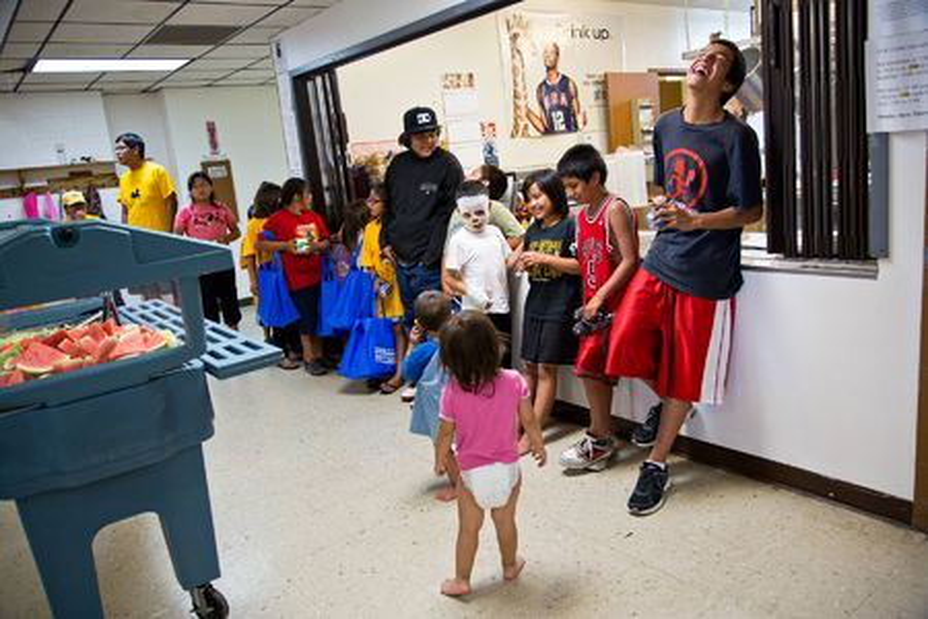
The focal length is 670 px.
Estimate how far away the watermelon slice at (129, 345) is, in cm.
158.3
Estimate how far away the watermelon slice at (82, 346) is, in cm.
160.1
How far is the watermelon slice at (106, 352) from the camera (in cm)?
156.2
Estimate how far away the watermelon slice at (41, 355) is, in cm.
152.4
